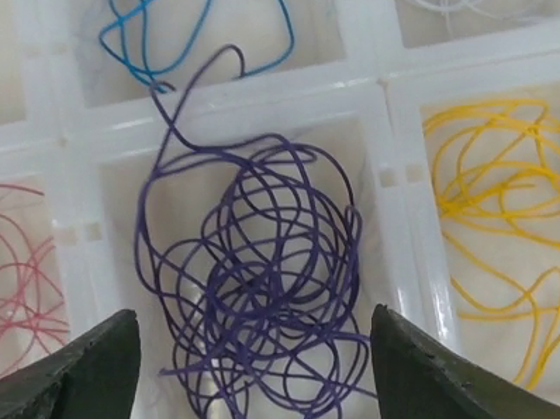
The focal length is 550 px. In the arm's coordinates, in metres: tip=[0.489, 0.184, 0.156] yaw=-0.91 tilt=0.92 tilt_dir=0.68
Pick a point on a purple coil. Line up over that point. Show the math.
Purple coil: pixel (256, 295)
Where the gripper would land: (264, 298)
Gap right in the picture ≈ -0.004 m
Gap up in the picture ≈ 0.000 m
Picture right, in the arm's axes = (cos(yaw), sin(yaw)) = (cos(-0.91), sin(-0.91)) = (0.614, -0.790)
Picture up, in the arm's axes = (-sin(yaw), cos(yaw)) = (0.790, 0.614)
Move = gap right × picture right + gap up × picture up = -0.004 × (0.614, -0.790) + 0.000 × (0.790, 0.614) = (-0.002, 0.003) m
Goal = tip + move = (0.489, 0.184) + (-0.002, 0.003) = (0.487, 0.187) m
Length of the move = √((-0.002)² + 0.003²) = 0.004 m
Lined up to begin with (within 0.02 m)? 0.004 < 0.02, so yes
